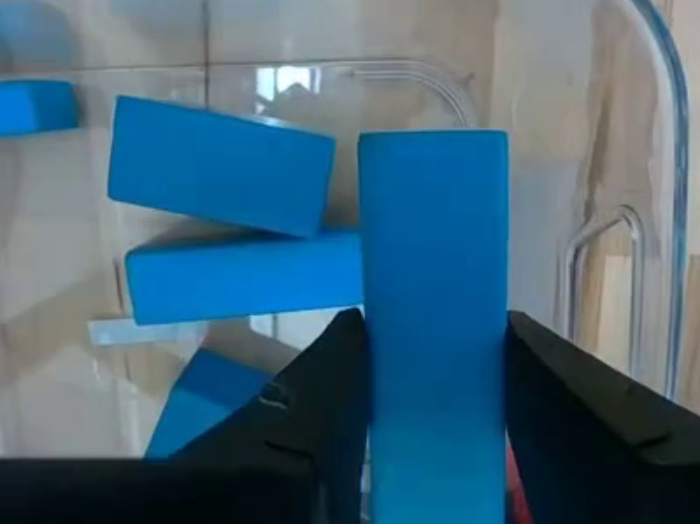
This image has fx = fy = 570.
I want to know how far the spot at pixel column 216, row 148 is from the camera. Round it. Don't use digits.
Sixteen centimetres

From where this photo was taken, how far away is the spot at pixel column 248, row 163? Round it. Don't use digits.
Sixteen centimetres

If I'm looking through this camera, how far away is the spot at pixel column 678, row 130? Round it. Don't use digits.
Nineteen centimetres

Which is nearest the camera out of the spot at pixel column 428, row 225 and the spot at pixel column 276, row 339?
The spot at pixel column 428, row 225

I want to know how far the spot at pixel column 237, row 400 is from the camera. Round it. Don't use digits.
Eighteen centimetres

